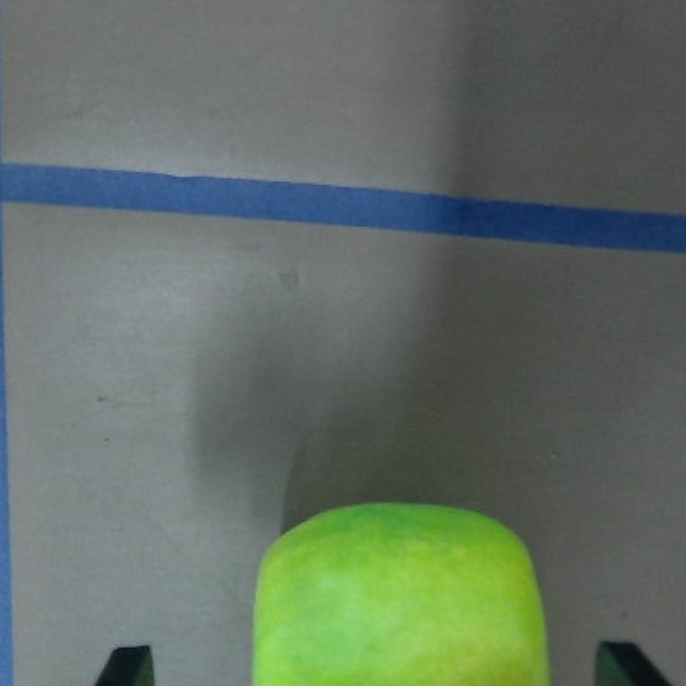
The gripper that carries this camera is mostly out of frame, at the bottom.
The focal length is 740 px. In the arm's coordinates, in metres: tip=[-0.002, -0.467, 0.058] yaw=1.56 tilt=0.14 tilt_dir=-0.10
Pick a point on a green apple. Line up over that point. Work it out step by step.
Green apple: at (400, 659)
Spot straight below the gripper: (378, 655)
Offset right in the picture ≈ 0.005 m
Offset up in the picture ≈ 0.001 m
Picture right, in the arm's axes = (cos(yaw), sin(yaw)) = (cos(1.56), sin(1.56)) = (0.011, 1.000)
Picture up, in the arm's axes = (-sin(yaw), cos(yaw)) = (-1.000, 0.011)
Move = offset right × picture right + offset up × picture up = 0.005 × (0.011, 1.000) + 0.001 × (-1.000, 0.011) = (-0.001, 0.005) m
Target = tip + move = (-0.002, -0.467) + (-0.001, 0.005) = (-0.003, -0.462) m
Distance to move = √((-0.001)² + 0.005²) = 0.005 m
Already lined up (within 0.02 m)? 0.005 < 0.02, so yes
